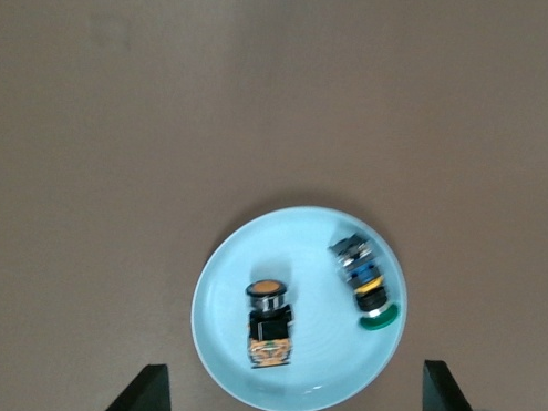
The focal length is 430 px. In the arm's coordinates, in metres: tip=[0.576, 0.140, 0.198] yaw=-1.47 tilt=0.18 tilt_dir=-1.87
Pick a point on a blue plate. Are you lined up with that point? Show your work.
Blue plate: pixel (338, 358)
Where the gripper would land: (272, 243)
Offset right in the picture ≈ 0.056 m
Offset up in the picture ≈ -0.113 m
Picture right, in the arm's axes = (cos(yaw), sin(yaw)) = (cos(-1.47), sin(-1.47)) = (0.101, -0.995)
Picture up, in the arm's axes = (-sin(yaw), cos(yaw)) = (0.995, 0.101)
Move = offset right · picture right + offset up · picture up = 0.056 · (0.101, -0.995) + (-0.113) · (0.995, 0.101) = (-0.107, -0.067) m
Goal = tip + move = (0.576, 0.140) + (-0.107, -0.067) = (0.469, 0.073) m
Length of the move = √((-0.107)² + (-0.067)²) = 0.126 m
Lined up (within 0.02 m)? 0.126 ≥ 0.02, so no
